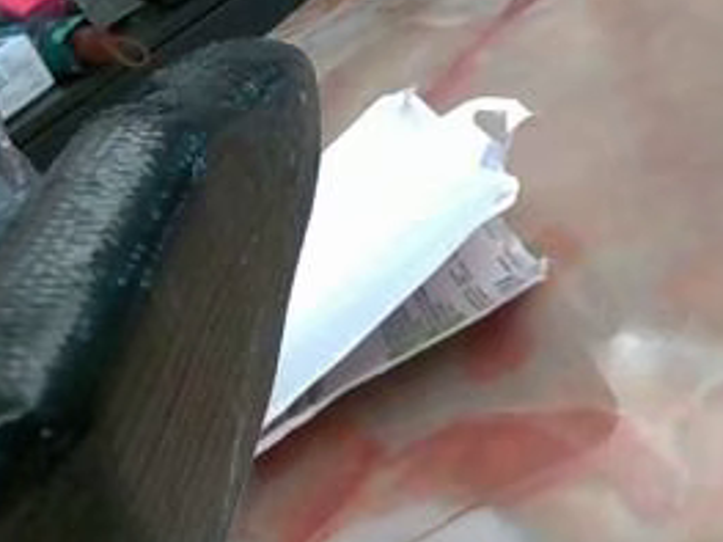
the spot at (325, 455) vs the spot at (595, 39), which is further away spot at (595, 39)
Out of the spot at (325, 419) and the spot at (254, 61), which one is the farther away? spot at (325, 419)
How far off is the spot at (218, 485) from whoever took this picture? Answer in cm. 8.0
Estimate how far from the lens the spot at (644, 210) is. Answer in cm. 28.1
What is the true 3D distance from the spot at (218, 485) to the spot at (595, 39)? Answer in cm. 31.8
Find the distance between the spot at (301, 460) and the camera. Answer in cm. 26.8
